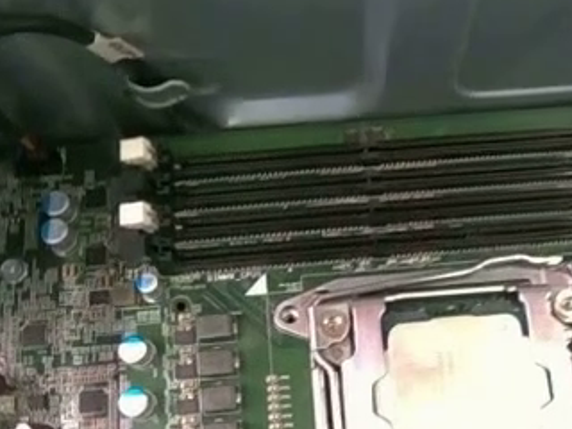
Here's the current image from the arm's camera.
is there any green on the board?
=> yes, parts of the board are green.
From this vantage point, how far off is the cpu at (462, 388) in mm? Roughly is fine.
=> Around 191 millimeters.
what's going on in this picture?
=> it's a close view of a computer motherboard with a cpu in a metal-framed socket, a row of dark memory slots and lots of small components.
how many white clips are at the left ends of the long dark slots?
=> there are two white clips.
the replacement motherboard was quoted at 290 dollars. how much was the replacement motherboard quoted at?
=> 290 dollars
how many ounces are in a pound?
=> there are 16 ounces in a pound.
